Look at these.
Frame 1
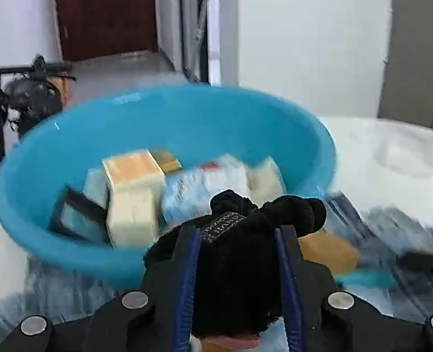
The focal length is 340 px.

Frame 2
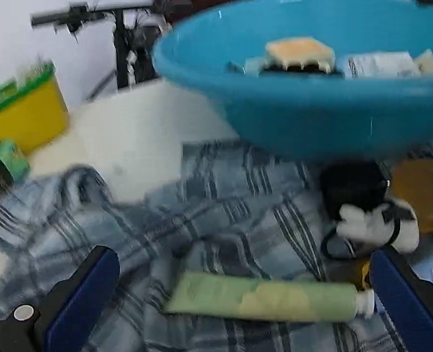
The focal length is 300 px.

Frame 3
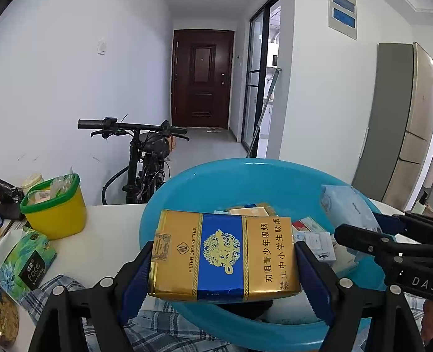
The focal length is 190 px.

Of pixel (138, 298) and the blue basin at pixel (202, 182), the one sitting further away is the blue basin at pixel (202, 182).
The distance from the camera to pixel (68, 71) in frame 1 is 88 centimeters.
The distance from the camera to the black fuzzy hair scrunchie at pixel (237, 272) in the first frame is 11 centimeters.
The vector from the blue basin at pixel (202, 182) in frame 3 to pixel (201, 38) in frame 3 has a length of 397 centimeters.
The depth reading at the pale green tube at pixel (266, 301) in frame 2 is 15 centimeters.
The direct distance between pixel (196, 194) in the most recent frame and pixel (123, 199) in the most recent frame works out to 131 centimeters.
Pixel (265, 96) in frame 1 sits 43 centimeters from the camera.
